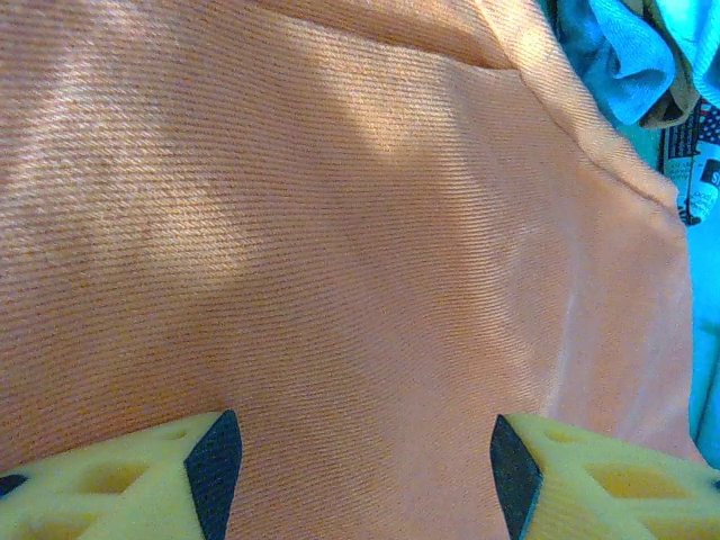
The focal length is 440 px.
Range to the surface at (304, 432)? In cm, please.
11.2
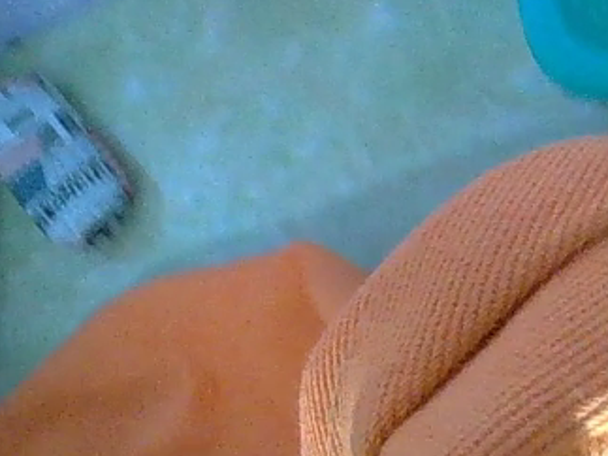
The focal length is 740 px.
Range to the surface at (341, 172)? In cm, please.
39.4
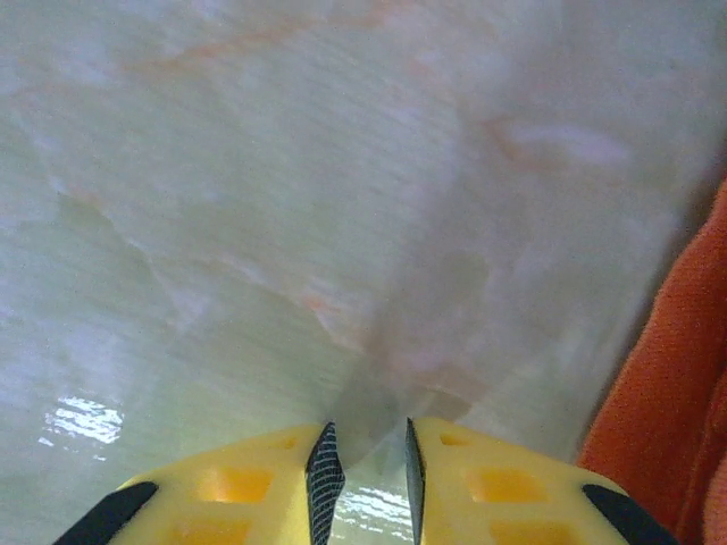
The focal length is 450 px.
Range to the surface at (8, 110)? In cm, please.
7.0
